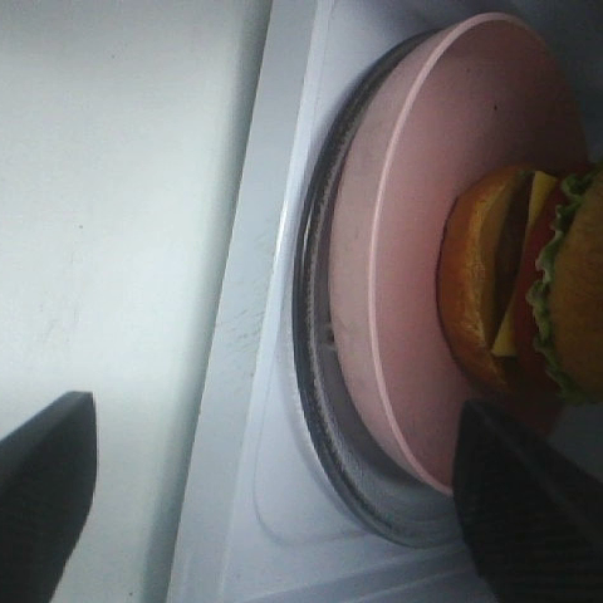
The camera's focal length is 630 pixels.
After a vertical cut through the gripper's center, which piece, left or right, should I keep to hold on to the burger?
right
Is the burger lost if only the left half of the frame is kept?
yes
